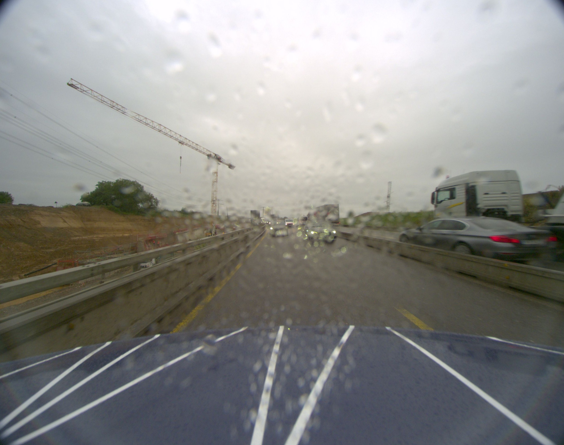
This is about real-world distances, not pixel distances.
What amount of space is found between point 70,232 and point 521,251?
83.1m

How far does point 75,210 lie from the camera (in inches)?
2652

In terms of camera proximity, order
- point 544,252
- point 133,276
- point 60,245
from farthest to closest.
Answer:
1. point 60,245
2. point 544,252
3. point 133,276

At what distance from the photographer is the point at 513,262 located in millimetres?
4979

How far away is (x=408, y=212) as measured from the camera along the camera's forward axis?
3537 cm

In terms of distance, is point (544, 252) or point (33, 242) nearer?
point (544, 252)

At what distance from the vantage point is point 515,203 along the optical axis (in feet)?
25.8

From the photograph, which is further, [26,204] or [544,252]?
[26,204]

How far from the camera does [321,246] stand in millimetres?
12344

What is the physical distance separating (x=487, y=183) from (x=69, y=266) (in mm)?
53791

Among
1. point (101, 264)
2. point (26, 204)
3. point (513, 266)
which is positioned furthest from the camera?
point (26, 204)

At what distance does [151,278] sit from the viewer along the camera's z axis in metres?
3.31

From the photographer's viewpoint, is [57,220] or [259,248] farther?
[57,220]

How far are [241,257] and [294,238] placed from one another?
8.80m

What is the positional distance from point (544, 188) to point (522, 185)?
87 centimetres

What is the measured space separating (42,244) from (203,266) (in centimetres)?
6751

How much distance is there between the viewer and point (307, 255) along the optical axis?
31.3 feet

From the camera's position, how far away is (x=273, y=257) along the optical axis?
9.00 meters

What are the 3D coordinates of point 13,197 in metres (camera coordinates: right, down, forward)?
(-76.41, -7.26, 59.15)

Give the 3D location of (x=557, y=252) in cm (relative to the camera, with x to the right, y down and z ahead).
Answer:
(566, 63, 424)

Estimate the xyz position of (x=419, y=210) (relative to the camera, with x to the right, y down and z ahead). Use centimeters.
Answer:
(2454, -215, 3696)

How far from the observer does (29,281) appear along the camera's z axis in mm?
33898

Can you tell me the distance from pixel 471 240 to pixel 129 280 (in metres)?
8.74
